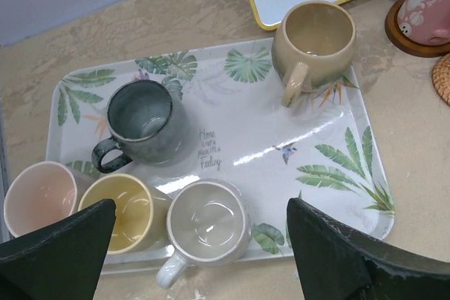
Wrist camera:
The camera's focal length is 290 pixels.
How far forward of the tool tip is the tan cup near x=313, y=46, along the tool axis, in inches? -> Approx. 12 inches.
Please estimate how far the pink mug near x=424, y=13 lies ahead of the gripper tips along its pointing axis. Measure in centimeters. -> Approx. 30 centimeters.
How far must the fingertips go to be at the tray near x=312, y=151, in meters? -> Approx. 0.27 meters.
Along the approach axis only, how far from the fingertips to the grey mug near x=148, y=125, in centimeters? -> Approx. 23 centimeters.
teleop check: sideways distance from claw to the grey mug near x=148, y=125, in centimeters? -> 8 centimeters to the left.
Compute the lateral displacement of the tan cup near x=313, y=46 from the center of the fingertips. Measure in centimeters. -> 15 centimeters to the right.
